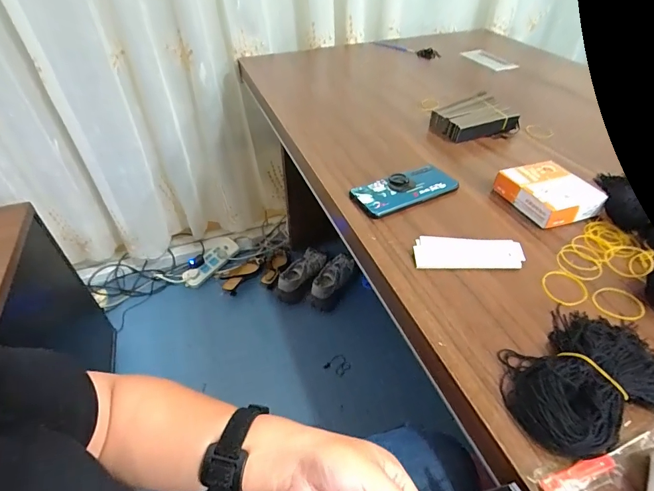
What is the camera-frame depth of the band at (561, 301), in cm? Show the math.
Edge pixels: (542, 288), (587, 288)
True span parallel to the image plane: about 5.1 cm
Apparent span = 587 - 542 = 45 px
Focal length: about 380 px
Depth = focal length * true span / apparent span = 380 * 5.1 / 45 = 43.1 cm
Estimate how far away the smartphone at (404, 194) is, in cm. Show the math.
Edge pixels: (359, 205), (447, 174)
True span parallel to the image plane: about 14.2 cm
Apparent span = sqrt((447 - 359)^2 + (205 - 174)^2) = 93 px
Depth = focal length * true span / apparent span = 380 * 14.2 / 93 = 58.0 cm
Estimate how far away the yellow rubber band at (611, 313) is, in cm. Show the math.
Edge pixels: (590, 296), (645, 312)
True span parallel to the image plane: about 6.3 cm
Apparent span = sqrt((645 - 590)^2 + (312 - 296)^2) = 57 px
Depth = focal length * true span / apparent span = 380 * 6.3 / 57 = 42.0 cm
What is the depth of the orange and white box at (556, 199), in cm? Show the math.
Edge pixels: (503, 169), (586, 219)
True span parallel to the image plane: about 14.2 cm
Apparent span = sqrt((586 - 503)^2 + (219 - 169)^2) = 97 px
Depth = focal length * true span / apparent span = 380 * 14.2 / 97 = 55.6 cm
